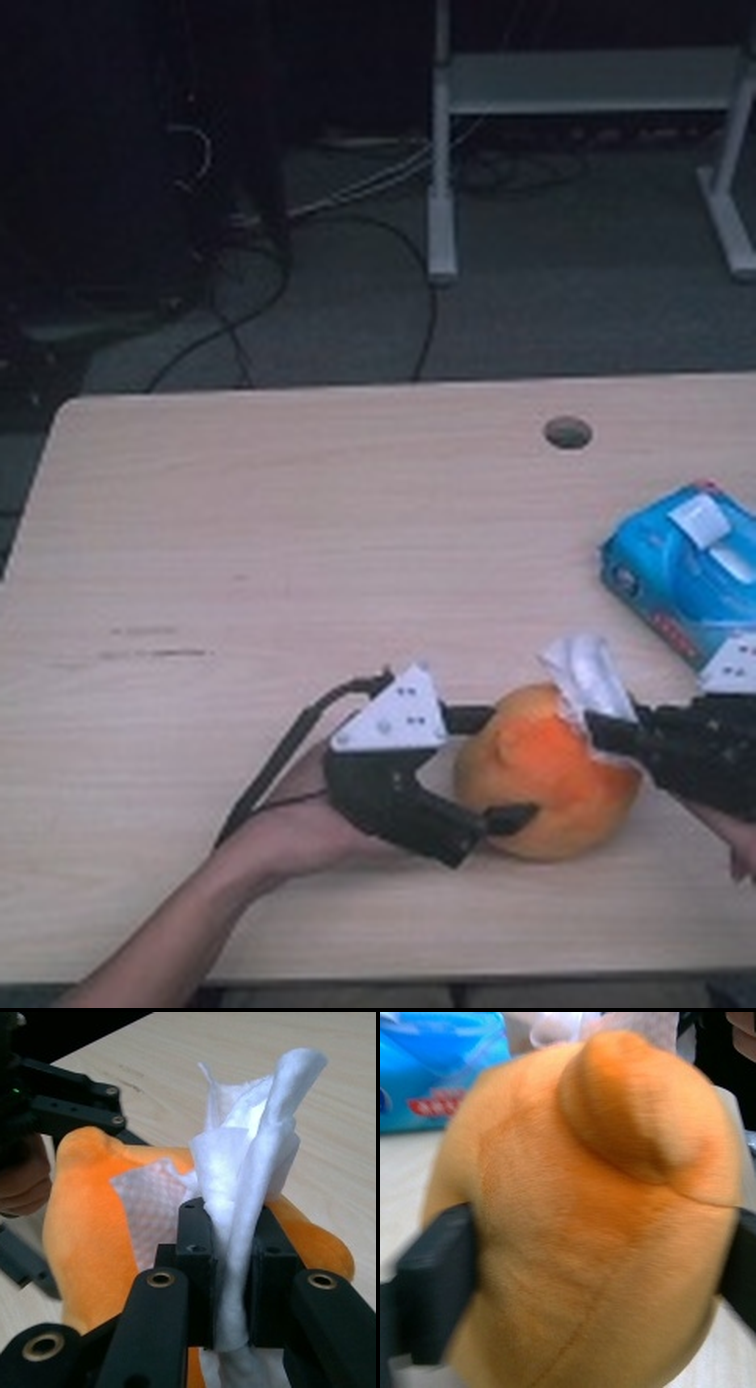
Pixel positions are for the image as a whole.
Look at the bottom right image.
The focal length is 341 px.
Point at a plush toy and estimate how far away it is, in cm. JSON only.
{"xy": [584, 1240], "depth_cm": 7.4}
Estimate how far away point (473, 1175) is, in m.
0.081
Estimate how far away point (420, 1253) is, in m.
0.064
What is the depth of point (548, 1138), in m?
0.076
